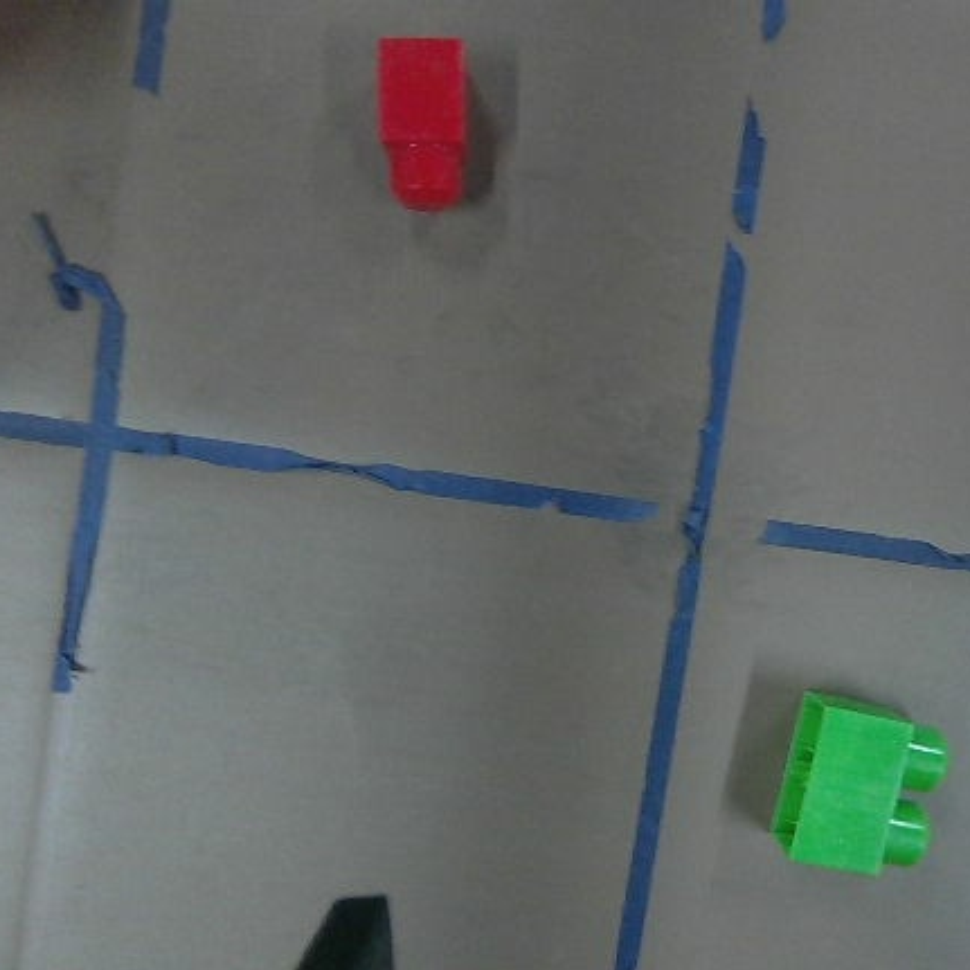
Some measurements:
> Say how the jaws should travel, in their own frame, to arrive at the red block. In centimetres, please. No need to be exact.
9 to the left, then 20 up, then 24 forward
